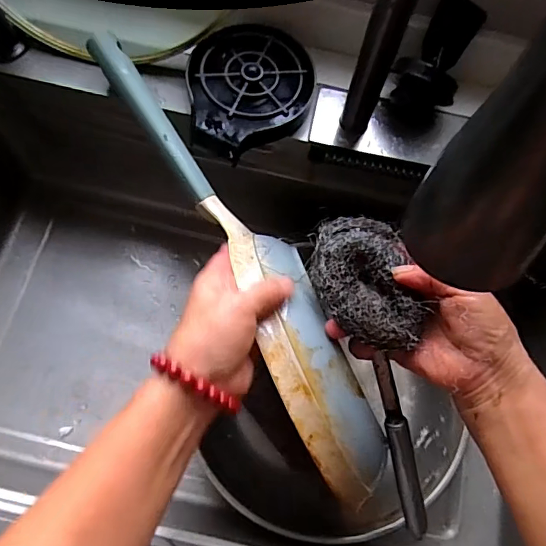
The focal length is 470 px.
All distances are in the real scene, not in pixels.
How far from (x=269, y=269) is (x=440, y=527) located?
14.91 inches

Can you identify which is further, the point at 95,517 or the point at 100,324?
the point at 100,324

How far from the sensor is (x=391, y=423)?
37.1cm

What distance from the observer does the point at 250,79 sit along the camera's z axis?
0.431m

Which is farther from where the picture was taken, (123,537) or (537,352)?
(537,352)

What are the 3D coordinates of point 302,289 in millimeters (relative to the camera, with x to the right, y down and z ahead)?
(22, 12, 349)

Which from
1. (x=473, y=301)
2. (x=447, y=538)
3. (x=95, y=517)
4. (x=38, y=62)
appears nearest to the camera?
(x=95, y=517)

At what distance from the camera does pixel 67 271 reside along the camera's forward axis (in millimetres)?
608

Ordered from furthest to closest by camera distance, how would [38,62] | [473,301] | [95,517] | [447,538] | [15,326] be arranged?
1. [15,326]
2. [447,538]
3. [38,62]
4. [473,301]
5. [95,517]

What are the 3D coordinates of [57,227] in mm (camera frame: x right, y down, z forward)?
(-284, -60, 615)

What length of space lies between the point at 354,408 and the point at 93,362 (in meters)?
0.373

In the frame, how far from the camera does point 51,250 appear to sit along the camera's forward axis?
2.002ft

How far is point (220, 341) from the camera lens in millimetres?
286

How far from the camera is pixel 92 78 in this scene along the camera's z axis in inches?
18.66

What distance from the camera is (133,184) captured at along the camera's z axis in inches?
23.39

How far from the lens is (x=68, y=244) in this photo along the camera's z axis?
24.20 inches

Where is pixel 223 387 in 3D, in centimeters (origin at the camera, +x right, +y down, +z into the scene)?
(-3.1, 7.2, 29.5)

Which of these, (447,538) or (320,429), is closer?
(320,429)

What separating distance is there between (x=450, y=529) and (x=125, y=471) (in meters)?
0.418

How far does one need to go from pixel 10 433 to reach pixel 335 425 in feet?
1.349

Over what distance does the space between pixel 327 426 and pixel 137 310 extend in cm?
35.5

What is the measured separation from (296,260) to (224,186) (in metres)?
0.170

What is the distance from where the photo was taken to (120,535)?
0.847ft
